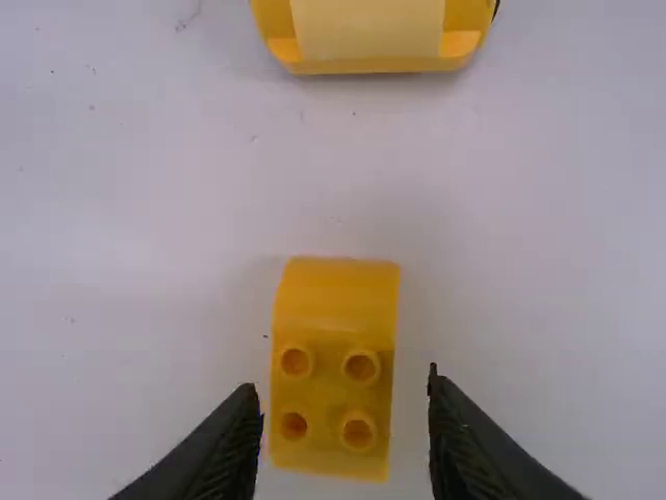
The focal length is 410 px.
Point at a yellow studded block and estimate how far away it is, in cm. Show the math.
Position in the image: (336, 304)
Edges: (325, 473), (338, 259)
Size in the image = sqrt((338 - 325)^2 + (473 - 259)^2) = 214 px
Real size ≈ 5.5 cm
Depth = focal length * real size / size in the image = 410 * 5.5 / 214 = 10.5 cm
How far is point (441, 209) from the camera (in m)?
0.116
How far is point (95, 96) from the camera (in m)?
0.128
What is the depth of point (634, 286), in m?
0.111
